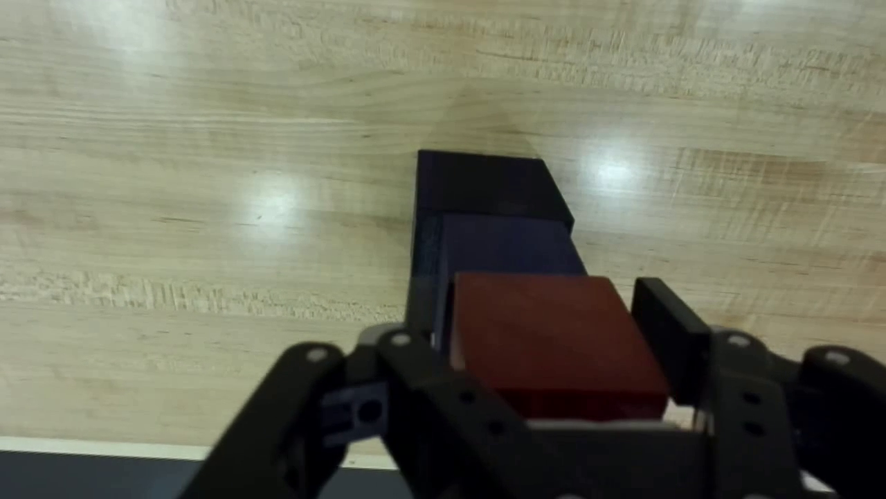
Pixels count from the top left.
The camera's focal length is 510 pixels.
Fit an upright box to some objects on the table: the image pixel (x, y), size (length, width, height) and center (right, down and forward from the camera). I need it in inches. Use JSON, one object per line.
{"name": "black block", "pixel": [472, 184], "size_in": [2.6, 0.3, 2.5], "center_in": [0.8, -1.3, 9.4]}

